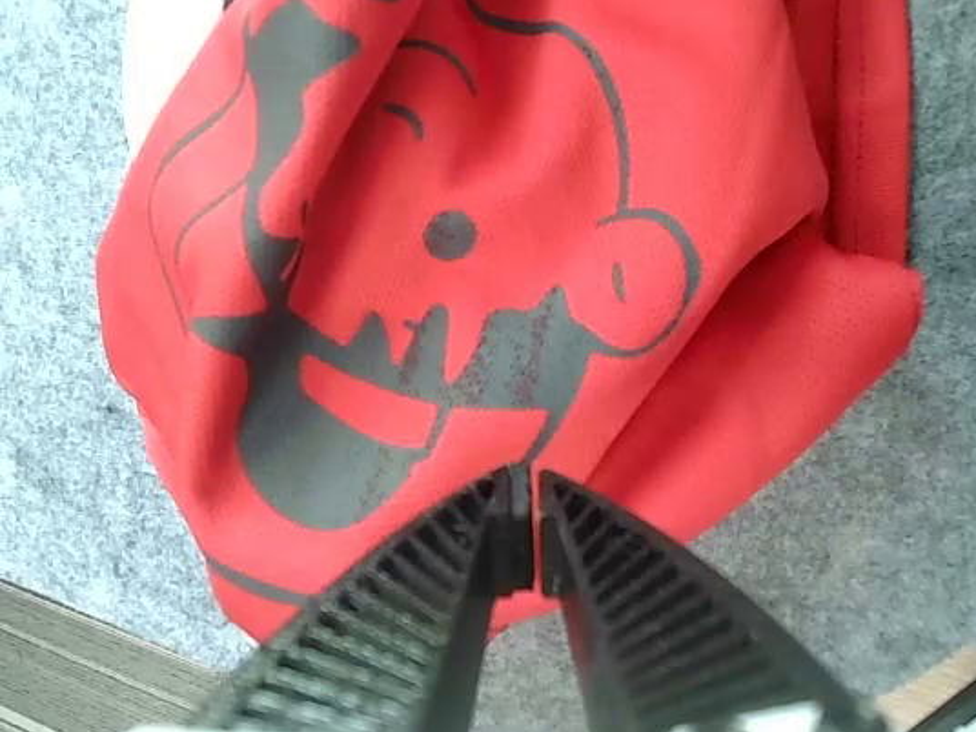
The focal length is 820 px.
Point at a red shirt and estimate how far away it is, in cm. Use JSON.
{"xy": [494, 219], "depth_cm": 15.0}
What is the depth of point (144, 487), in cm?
27.7
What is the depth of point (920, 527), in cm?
20.8
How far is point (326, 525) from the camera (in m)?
0.156
